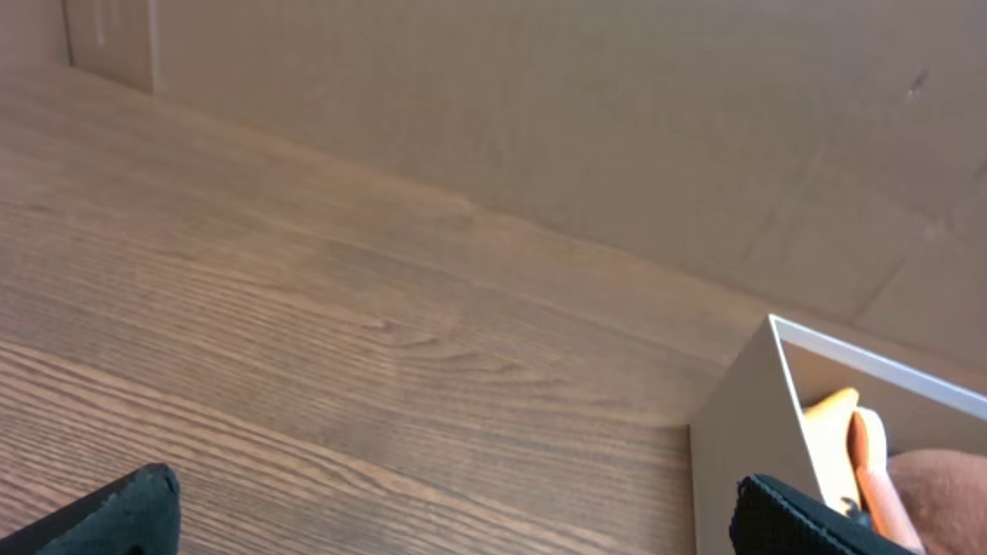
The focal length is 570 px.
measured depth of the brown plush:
302mm
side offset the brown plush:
right by 268mm
